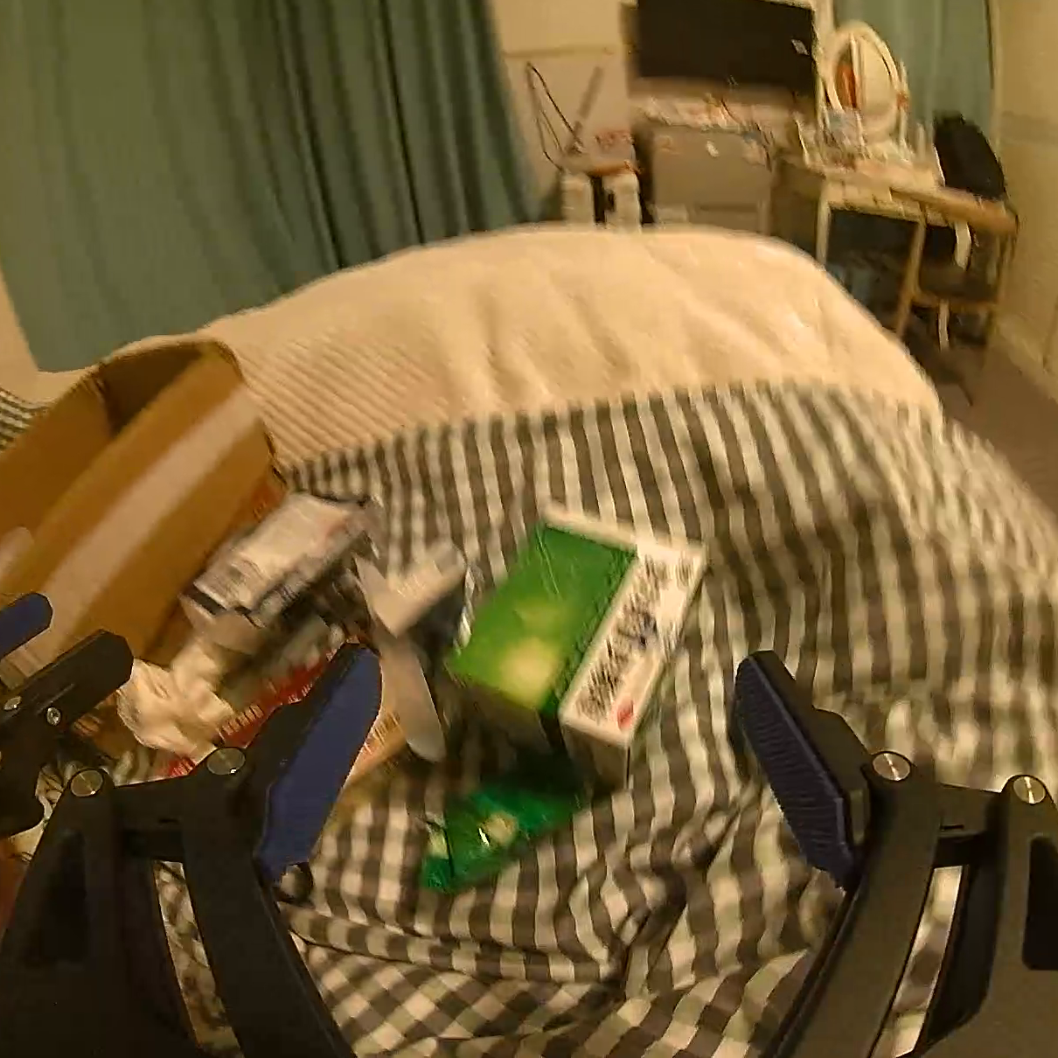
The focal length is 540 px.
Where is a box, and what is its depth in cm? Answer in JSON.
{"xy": [562, 661], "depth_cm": 20.1}
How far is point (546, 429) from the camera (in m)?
0.378
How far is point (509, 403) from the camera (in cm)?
42.3
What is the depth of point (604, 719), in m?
0.184
